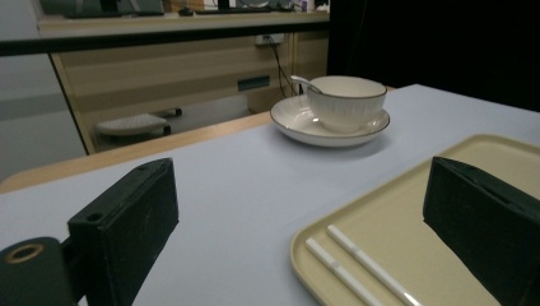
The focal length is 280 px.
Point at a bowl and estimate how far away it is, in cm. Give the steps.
Position in the image: (345, 106)
Endpoints: (308, 103), (382, 103)
Span in the image = 382 - 308 = 74 px
Actual span ~ 10.0 cm
Distance = focal length * actual span / span in the image = 280 * 10.0 / 74 = 37.8 cm
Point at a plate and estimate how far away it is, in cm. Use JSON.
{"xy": [297, 123], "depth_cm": 45.0}
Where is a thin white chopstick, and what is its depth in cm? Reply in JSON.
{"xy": [341, 239], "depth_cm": 23.2}
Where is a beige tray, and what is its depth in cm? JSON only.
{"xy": [380, 219], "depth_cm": 25.8}
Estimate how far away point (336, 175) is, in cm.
33.0
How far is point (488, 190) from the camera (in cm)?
7.1
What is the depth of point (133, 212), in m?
0.07
